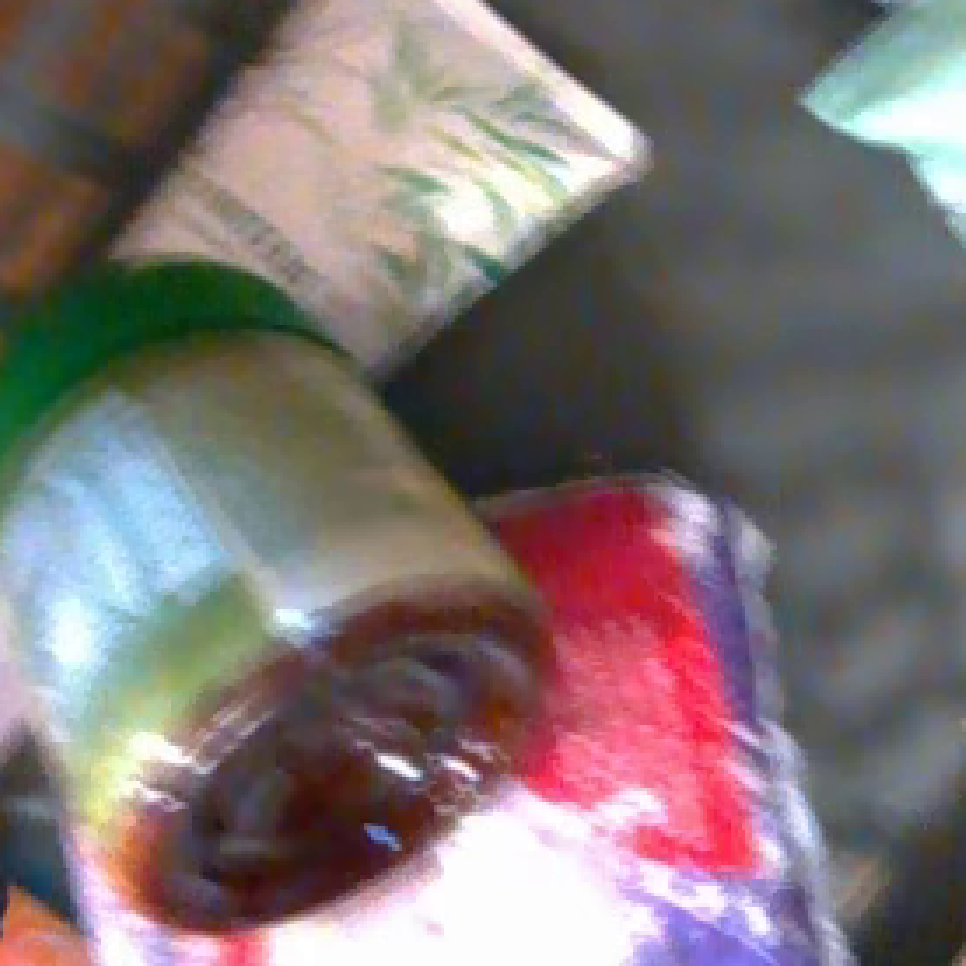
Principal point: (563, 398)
Query: With axes x right, y down, z forward, give the vector in centimetres that goes from the camera to the green-lidded jar.
Result: (-3.4, 2.4, 13.4)
